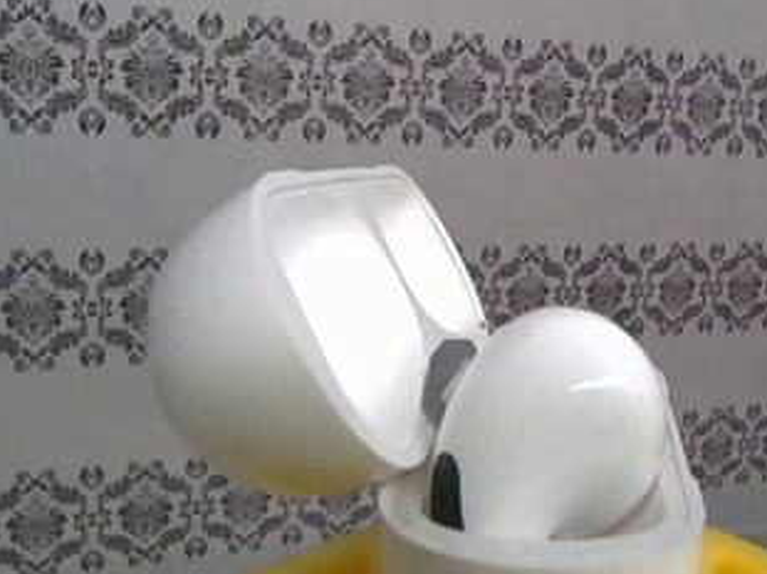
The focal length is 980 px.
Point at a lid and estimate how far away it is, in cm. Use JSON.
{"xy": [315, 315], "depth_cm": 7.0}
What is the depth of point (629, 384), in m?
0.071
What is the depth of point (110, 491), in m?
0.577
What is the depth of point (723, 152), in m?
0.690
